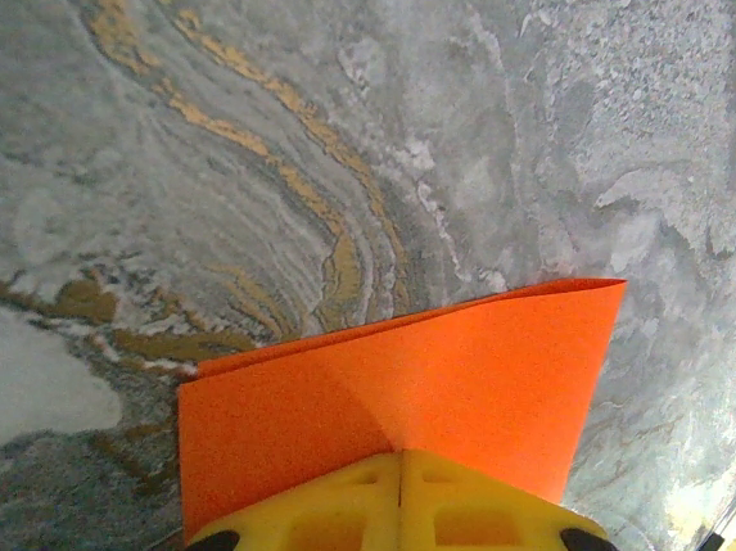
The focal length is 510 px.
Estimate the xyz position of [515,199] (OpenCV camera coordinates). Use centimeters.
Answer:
(2.7, -1.4, 9.0)

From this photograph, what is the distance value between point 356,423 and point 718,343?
0.689ft

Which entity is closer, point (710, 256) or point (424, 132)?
point (424, 132)

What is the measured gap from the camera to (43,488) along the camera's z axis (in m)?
0.05

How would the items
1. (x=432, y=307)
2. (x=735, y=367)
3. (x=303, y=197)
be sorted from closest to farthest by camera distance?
(x=303, y=197)
(x=432, y=307)
(x=735, y=367)

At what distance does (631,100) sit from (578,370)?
64 mm

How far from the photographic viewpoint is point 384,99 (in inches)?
2.59

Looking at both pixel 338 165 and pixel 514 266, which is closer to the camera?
pixel 338 165

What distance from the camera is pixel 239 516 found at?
0.219 ft

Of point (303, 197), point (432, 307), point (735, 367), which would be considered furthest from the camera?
point (735, 367)

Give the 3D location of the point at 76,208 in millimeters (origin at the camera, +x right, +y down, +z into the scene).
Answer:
(-27, -6, 48)

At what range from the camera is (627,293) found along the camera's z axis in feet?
0.44

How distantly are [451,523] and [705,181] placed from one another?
13.4cm

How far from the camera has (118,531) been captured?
6.1cm

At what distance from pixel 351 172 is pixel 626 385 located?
13.5cm

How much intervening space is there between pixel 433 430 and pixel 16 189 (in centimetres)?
7.4

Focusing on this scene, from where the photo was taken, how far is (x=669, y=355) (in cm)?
17.6

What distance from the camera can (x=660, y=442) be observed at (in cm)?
20.8

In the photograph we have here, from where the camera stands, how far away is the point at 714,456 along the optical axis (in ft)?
0.98

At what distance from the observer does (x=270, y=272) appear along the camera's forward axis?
0.207 ft

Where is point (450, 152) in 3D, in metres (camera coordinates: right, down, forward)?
(0.012, -0.019, 0.076)
